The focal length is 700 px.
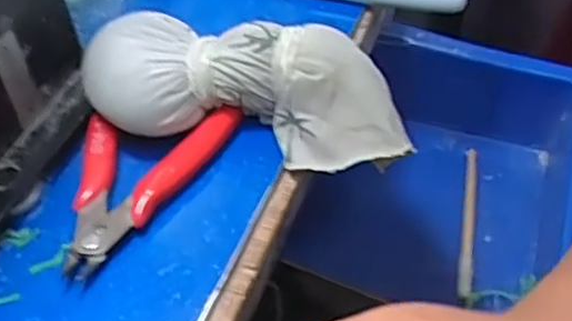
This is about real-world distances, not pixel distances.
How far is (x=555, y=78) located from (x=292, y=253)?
0.626ft

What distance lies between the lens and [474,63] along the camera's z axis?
0.447 metres

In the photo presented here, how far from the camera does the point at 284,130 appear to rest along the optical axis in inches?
12.50

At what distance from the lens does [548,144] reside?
0.477 m

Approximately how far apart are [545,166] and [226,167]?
25.6 centimetres

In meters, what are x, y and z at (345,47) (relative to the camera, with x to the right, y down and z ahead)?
(0.027, -0.051, 0.316)

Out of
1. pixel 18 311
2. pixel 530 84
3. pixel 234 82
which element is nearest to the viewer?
pixel 18 311

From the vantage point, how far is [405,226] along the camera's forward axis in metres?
0.450

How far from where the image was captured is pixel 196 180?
12.42 inches

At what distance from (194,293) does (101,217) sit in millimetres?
53

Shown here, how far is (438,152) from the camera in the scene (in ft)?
1.622

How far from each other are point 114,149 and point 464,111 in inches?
10.26

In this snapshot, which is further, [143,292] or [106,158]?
[106,158]

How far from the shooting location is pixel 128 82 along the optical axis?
29.6 cm

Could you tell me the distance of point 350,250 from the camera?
1.416 ft

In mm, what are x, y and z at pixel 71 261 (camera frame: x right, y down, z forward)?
(-87, 41, 285)

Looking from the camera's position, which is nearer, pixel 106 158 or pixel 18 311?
pixel 18 311

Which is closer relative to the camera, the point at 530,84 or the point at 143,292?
the point at 143,292

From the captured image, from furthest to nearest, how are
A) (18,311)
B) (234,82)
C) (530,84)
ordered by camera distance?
(530,84)
(234,82)
(18,311)

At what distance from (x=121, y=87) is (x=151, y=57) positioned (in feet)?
0.061

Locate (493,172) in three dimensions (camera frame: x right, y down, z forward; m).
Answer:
(0.138, 0.007, 0.483)

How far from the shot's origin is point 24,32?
29.3 cm

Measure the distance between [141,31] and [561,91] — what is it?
0.267m
